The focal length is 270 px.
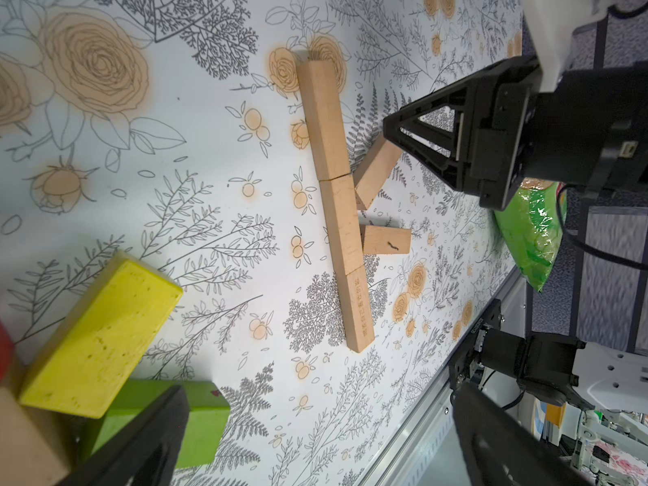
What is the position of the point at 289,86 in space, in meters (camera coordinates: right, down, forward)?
(-0.024, -0.102, 0.190)

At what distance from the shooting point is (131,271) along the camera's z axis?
0.12m

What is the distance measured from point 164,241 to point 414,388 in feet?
1.12

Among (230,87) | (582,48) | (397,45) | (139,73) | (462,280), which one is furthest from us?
(582,48)

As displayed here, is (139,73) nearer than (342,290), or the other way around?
(139,73)

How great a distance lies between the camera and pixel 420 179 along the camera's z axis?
31.6 cm

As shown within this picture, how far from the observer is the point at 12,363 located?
105 millimetres

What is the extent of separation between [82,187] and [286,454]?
0.23 meters

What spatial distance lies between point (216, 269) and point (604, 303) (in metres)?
0.80

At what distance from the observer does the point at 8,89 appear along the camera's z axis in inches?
4.13

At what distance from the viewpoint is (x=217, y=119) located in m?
0.16

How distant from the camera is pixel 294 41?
0.617 ft

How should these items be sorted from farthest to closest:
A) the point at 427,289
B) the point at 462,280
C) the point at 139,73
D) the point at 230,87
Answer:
the point at 462,280 > the point at 427,289 > the point at 230,87 > the point at 139,73

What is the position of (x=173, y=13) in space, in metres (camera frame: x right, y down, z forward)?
(-0.078, -0.111, 0.139)

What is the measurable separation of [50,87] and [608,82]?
262 mm

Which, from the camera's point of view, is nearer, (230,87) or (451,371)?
(230,87)

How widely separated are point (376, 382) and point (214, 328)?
20.2cm

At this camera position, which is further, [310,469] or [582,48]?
[582,48]

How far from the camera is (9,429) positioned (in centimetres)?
9.5

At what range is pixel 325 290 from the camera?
235 millimetres

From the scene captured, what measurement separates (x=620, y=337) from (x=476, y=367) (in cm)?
39.9

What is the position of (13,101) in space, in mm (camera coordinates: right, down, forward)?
(-125, -53, 106)

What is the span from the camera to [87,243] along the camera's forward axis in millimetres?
127
